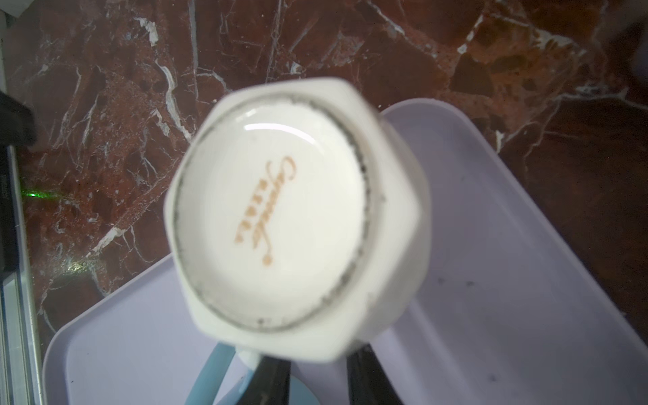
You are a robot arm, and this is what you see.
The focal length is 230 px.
Should the robot move its gripper left or right to line up with the lilac tray at (511,331)?
right
Using the wrist camera's axes, express the position of the lilac tray at (511,331) relative to the cream faceted mug at (298,203) as left/right, up/down and forward/back distances. Report lengths in m. Use signs: + is left and up and forward.
-0.109, -0.064, 0.071
